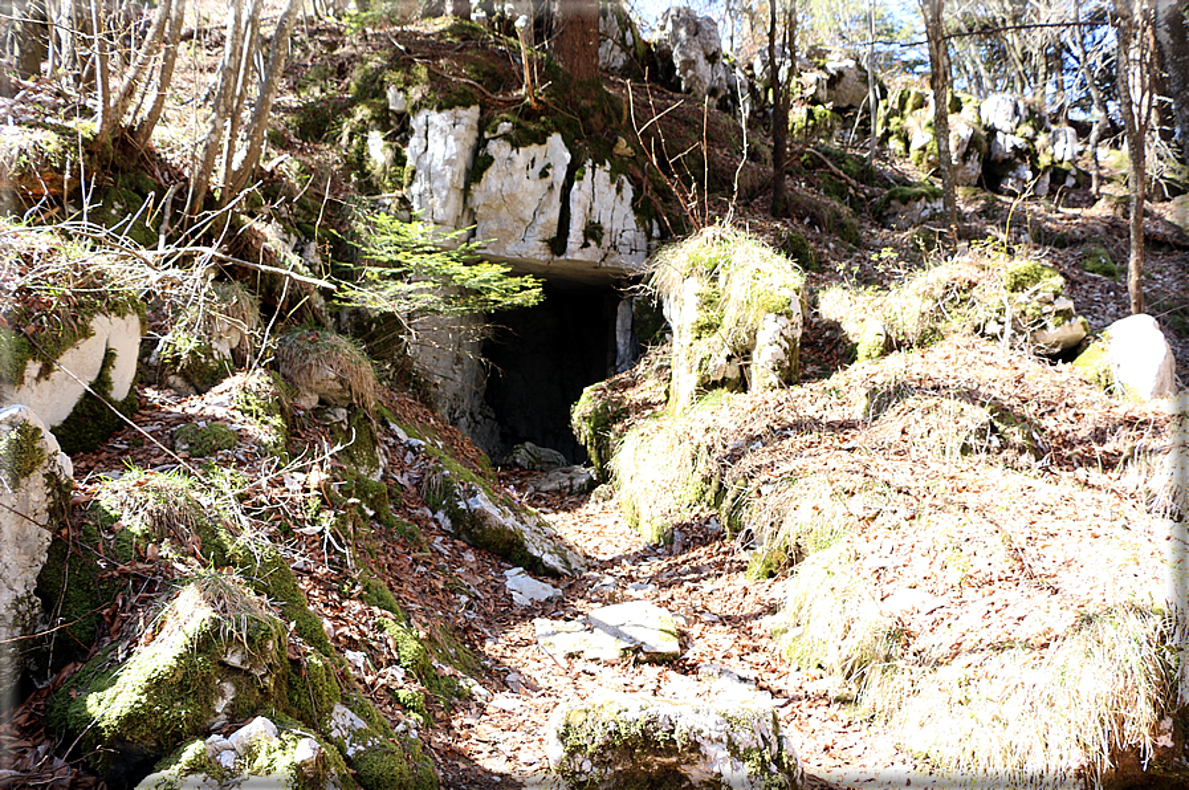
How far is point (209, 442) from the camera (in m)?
3.689
